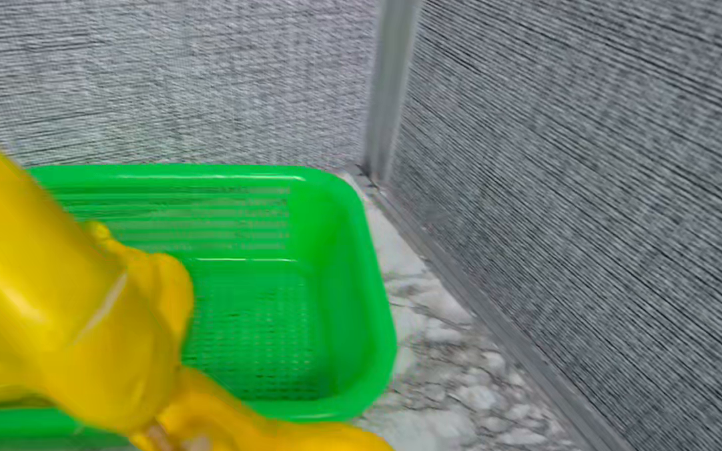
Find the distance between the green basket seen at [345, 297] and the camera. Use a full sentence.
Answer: Relative to the camera, the green basket seen at [345, 297] sits at a depth of 0.40 metres.
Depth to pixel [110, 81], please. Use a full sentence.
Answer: The distance from the camera to pixel [110, 81] is 0.47 metres.
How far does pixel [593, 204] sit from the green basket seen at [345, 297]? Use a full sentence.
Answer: The vector from the green basket seen at [345, 297] to pixel [593, 204] has a length of 0.24 metres.
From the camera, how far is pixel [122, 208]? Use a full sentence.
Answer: In this image, the depth of pixel [122, 208] is roughly 0.42 metres.
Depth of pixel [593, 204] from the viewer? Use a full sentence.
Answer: Seen from the camera, pixel [593, 204] lies at a depth of 0.44 metres.
